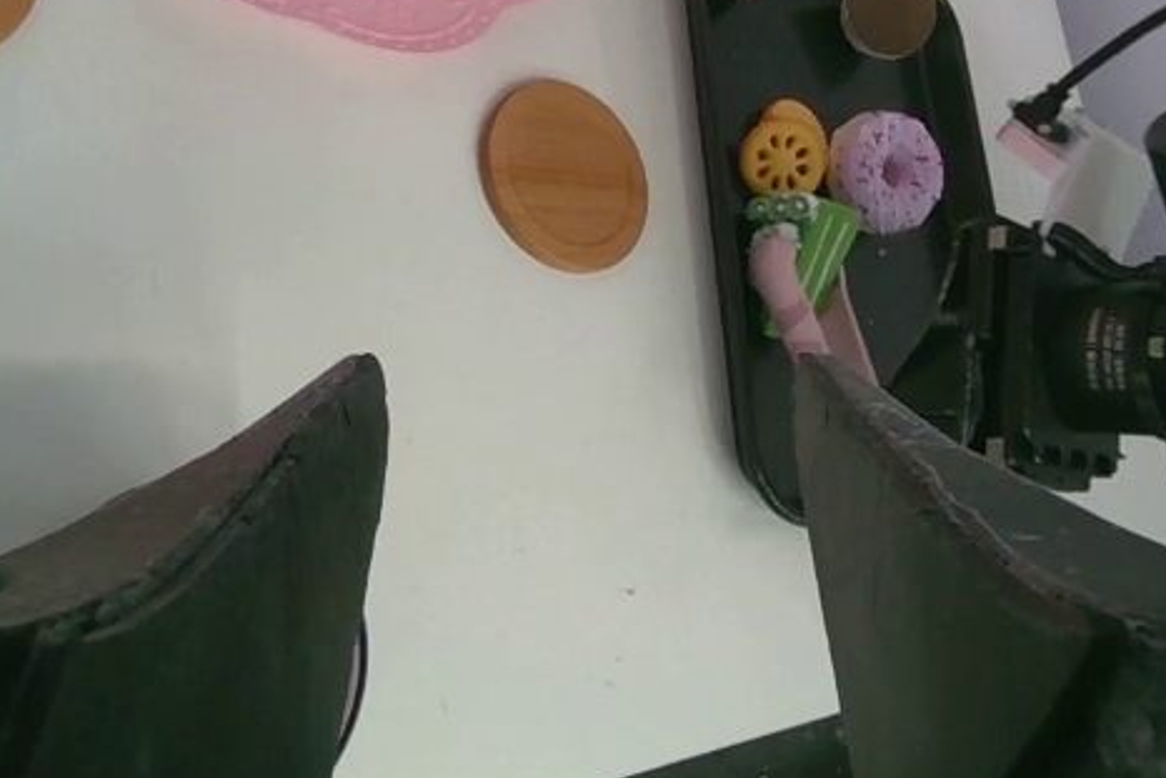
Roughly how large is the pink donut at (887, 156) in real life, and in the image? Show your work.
Physical size ≈ 6.5 cm
Edges: (877, 114), (894, 230)
Size in pixels = √((894 − 877)² + (230 − 114)²) = 117 px
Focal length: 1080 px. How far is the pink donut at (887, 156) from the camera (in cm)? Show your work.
Depth = focal length × physical size ÷ size in pixels = 1080 × 6.5 ÷ 117 = 60.0 cm
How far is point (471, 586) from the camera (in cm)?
40.3
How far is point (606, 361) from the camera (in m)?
0.47
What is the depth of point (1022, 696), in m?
0.07
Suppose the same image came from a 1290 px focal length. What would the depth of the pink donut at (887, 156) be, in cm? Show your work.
Depth = focal length × physical size ÷ size in pixels = 1290 × 6.5 ÷ 117 = 71.7 cm
